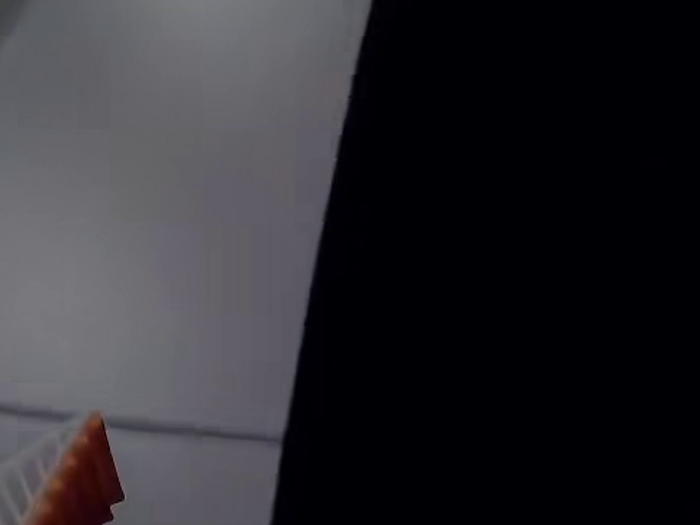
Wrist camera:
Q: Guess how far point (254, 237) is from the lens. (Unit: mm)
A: approx. 329 millimetres
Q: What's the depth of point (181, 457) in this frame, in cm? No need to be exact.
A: approx. 27 centimetres
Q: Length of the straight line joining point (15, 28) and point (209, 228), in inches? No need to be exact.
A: approx. 10 inches
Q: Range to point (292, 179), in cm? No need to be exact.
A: approx. 34 centimetres
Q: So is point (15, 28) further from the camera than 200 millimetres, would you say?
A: yes
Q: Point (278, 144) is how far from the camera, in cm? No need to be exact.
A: approx. 36 centimetres
